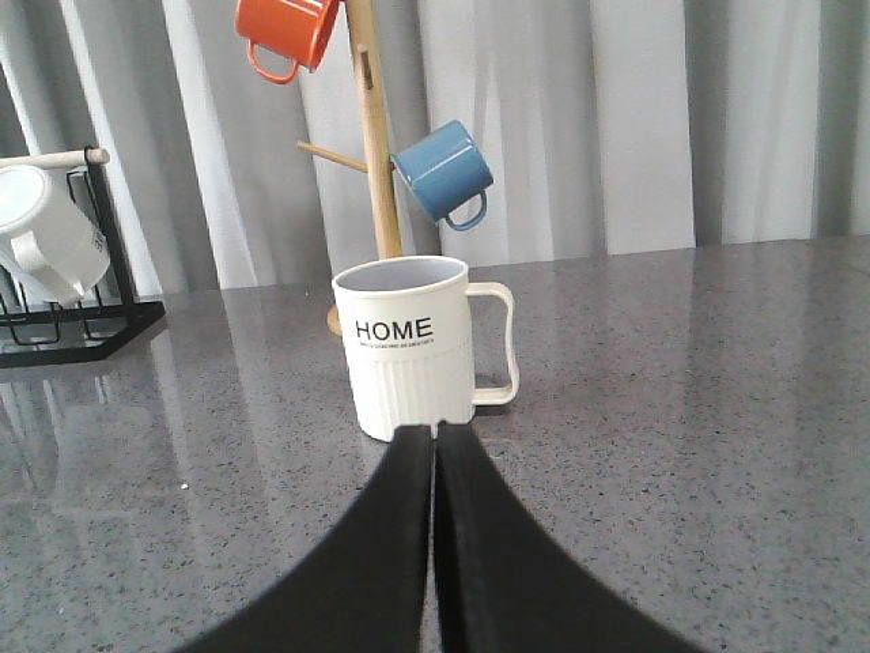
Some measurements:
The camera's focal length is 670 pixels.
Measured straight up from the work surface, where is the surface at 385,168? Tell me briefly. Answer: Its height is 13.5 cm.
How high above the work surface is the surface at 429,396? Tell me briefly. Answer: It's 2.9 cm up.
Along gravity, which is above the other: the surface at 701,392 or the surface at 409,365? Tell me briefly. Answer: The surface at 409,365 is higher.
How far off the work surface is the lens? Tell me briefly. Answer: The camera is at 19.9 cm.
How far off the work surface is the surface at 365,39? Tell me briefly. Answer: It's 23.8 cm up.
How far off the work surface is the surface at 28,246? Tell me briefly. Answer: Its height is 11.0 cm.
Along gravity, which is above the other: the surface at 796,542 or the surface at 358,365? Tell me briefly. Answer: It's the surface at 358,365.
